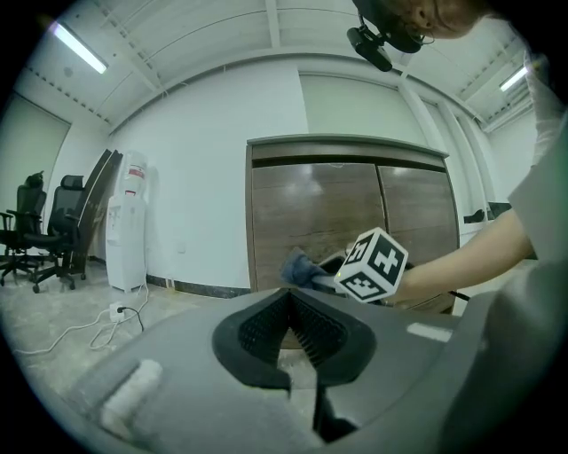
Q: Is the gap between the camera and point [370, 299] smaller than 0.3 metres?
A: Yes.
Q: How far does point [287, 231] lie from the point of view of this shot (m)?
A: Approx. 0.324 metres.
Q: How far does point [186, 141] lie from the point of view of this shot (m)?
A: Approx. 0.964 metres.
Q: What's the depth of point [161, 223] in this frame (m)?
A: Approx. 0.914 metres.
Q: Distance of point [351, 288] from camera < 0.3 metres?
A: Yes.
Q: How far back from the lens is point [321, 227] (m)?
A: Approx. 0.320 metres.
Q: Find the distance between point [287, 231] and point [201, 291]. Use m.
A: Approx. 0.985 metres.
